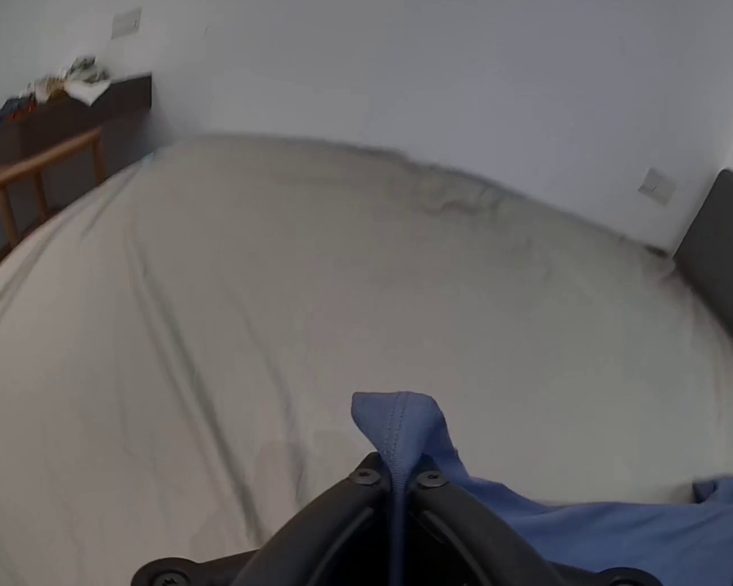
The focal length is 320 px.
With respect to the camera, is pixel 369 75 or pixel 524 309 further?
pixel 369 75

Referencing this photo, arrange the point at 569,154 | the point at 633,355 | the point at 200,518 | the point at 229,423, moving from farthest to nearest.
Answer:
1. the point at 569,154
2. the point at 633,355
3. the point at 229,423
4. the point at 200,518

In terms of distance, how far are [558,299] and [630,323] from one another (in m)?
0.210

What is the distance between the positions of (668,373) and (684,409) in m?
0.090

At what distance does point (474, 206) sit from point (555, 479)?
2.359 ft

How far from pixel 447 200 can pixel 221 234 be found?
571mm

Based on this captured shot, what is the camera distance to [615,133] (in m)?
0.796

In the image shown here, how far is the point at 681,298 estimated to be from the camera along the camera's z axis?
2.408 feet

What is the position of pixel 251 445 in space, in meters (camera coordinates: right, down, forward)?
(-0.113, 0.142, 0.274)

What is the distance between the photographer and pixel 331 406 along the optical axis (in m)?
0.323

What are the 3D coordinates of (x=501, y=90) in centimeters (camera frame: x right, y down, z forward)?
(39.8, -64.5, 82.7)

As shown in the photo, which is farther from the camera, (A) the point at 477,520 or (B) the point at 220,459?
(B) the point at 220,459

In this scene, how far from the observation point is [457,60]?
0.800 meters

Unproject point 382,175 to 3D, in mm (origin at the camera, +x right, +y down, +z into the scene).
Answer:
(39, -339, 890)

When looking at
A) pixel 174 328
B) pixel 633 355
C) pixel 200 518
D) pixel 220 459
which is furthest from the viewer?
pixel 633 355

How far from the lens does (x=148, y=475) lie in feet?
0.739

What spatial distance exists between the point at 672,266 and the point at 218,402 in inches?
62.38

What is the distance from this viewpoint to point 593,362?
433 millimetres

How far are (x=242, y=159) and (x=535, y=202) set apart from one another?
0.976 m

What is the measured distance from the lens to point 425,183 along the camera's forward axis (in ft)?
2.965

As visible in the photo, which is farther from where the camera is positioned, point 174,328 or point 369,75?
point 369,75

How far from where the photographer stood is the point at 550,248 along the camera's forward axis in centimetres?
74.2

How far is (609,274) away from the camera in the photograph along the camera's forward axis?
0.711m
